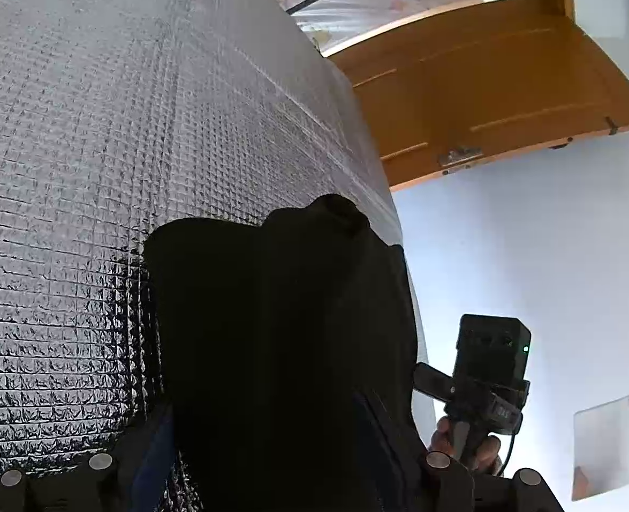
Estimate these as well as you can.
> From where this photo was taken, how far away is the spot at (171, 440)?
8.7 cm.
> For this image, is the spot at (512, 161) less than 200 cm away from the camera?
Yes.
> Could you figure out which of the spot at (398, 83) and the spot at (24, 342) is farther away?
The spot at (398, 83).
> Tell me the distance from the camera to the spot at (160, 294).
11.9 cm.
